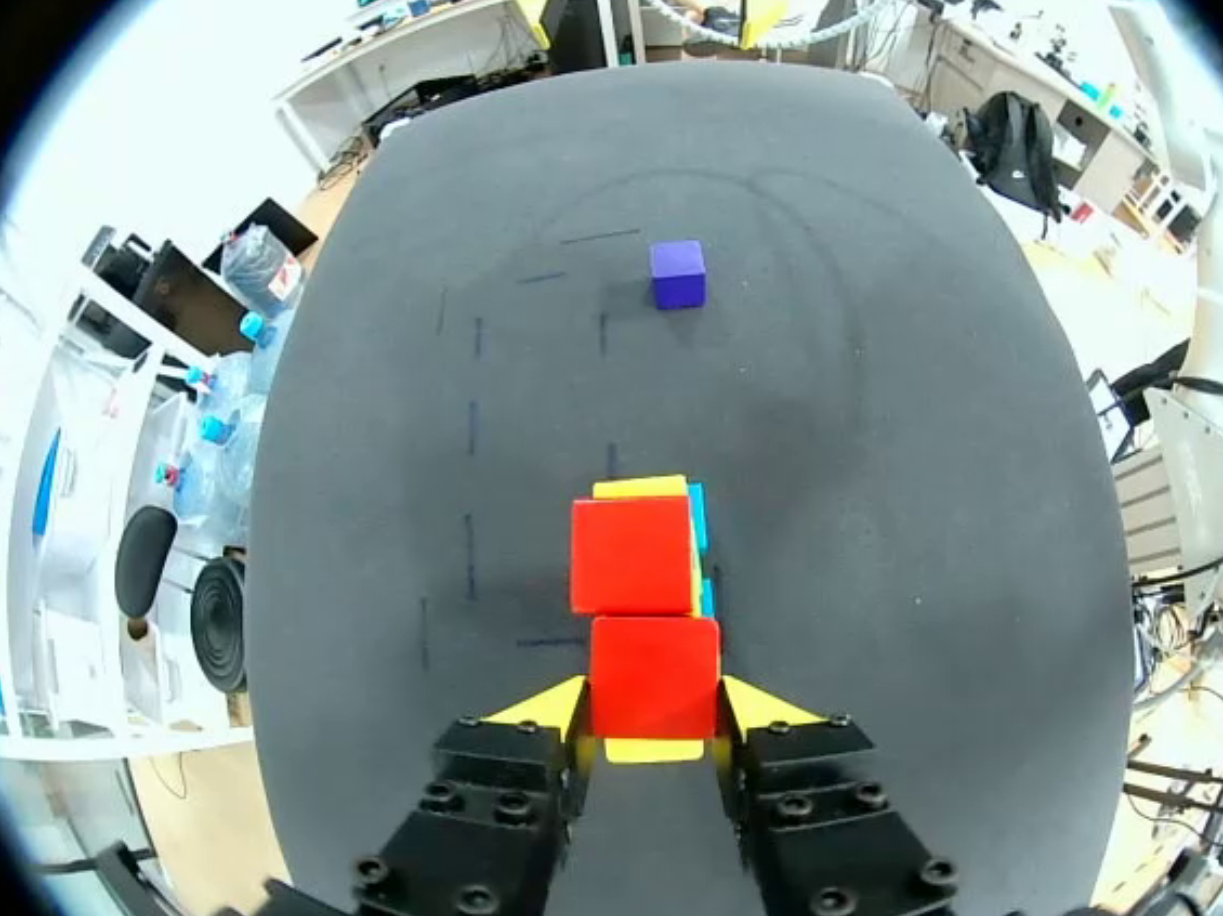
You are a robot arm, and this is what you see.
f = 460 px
the red cube depth (from camera): 4 inches.
